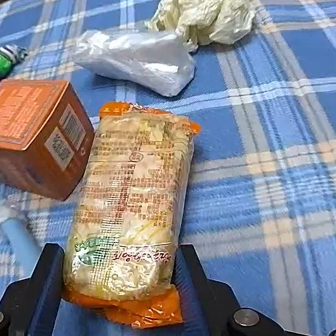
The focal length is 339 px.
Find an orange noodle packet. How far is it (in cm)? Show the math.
Position in the image: (136, 201)
Edges: (77, 196), (182, 215)
Span in the image = sqrt((182 - 77)**2 + (215 - 196)**2) = 107 px
Actual span ~ 4.1 cm
Depth = focal length * actual span / span in the image = 339 * 4.1 / 107 = 13.0 cm
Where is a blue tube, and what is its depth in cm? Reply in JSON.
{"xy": [15, 224], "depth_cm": 15.3}
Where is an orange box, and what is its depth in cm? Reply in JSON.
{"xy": [31, 133], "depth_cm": 14.4}
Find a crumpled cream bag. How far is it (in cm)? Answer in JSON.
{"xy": [204, 10], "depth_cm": 19.1}
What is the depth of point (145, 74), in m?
0.192
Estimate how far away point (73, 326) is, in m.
0.131
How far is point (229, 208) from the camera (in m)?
0.144
